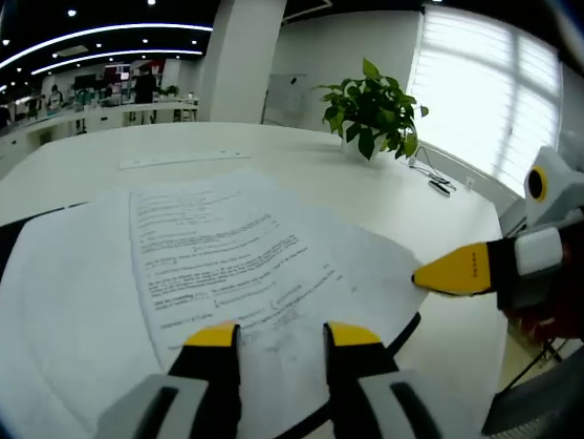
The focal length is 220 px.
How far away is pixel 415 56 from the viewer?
5.402 ft

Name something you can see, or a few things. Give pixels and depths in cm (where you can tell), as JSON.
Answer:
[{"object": "potted plant", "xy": [373, 109]}, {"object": "printed page", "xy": [229, 256], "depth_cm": 17.8}]

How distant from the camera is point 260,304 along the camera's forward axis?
144 mm

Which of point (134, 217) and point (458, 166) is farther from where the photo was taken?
point (458, 166)

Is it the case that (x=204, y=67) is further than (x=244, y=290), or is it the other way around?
(x=204, y=67)

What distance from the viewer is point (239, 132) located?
0.753 m

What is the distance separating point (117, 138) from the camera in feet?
1.661

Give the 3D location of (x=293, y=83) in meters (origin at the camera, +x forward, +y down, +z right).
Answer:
(2.868, -2.036, 0.035)

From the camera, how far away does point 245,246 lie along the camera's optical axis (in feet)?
0.640

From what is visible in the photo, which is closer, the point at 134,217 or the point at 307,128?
the point at 134,217

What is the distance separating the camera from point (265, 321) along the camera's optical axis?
0.433ft

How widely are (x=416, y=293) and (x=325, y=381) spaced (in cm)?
7.5

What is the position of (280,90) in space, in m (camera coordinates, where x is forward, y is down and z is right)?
(3.067, -2.029, -0.163)

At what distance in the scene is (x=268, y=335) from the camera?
12.4 centimetres

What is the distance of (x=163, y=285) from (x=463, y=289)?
0.616 feet

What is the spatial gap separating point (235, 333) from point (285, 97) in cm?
352.6

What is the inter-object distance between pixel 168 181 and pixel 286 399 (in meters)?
0.325

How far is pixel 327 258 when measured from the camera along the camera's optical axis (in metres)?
0.201
